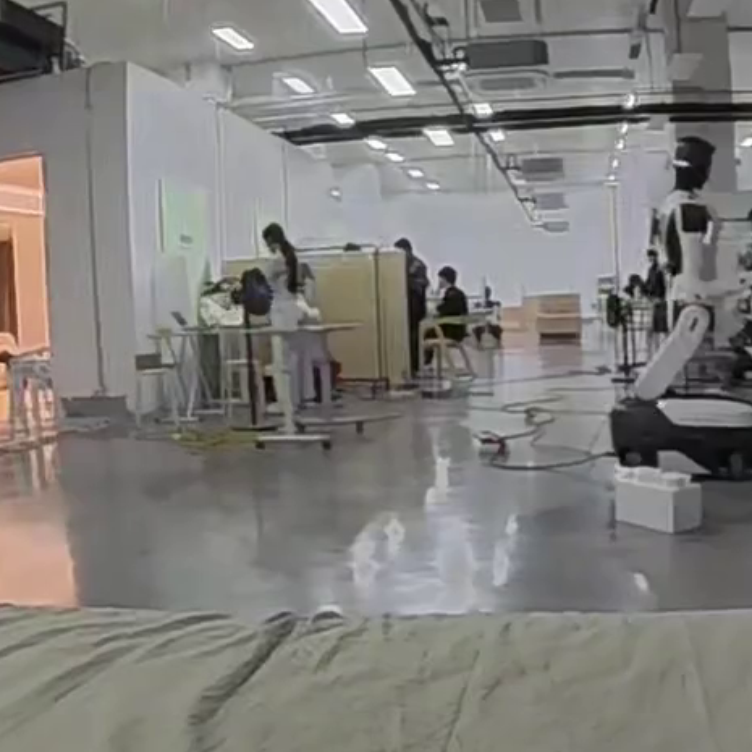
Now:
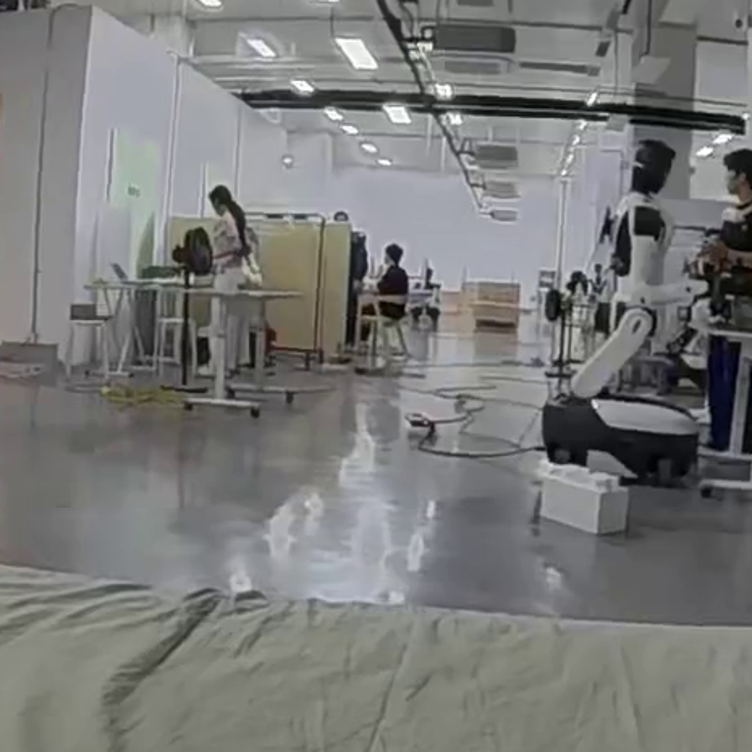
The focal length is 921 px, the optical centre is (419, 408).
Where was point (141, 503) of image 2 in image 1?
[222, 543]
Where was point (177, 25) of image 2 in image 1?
[211, 71]
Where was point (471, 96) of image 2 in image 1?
[510, 111]
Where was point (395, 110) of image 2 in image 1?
[437, 133]
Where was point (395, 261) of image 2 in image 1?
[451, 282]
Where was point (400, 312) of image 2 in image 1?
[462, 333]
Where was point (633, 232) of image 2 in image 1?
[681, 229]
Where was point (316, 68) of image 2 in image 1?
[354, 100]
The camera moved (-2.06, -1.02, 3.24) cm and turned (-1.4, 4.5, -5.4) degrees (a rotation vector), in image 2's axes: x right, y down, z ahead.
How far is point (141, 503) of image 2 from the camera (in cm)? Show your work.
In image 1: (222, 543)
Lens distortion: too large to triangulate
Depth by eye: about 346.3 cm
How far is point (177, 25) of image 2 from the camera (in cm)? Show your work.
In image 1: (211, 71)
Lens distortion: too large to triangulate
Depth by eye: about 784.7 cm
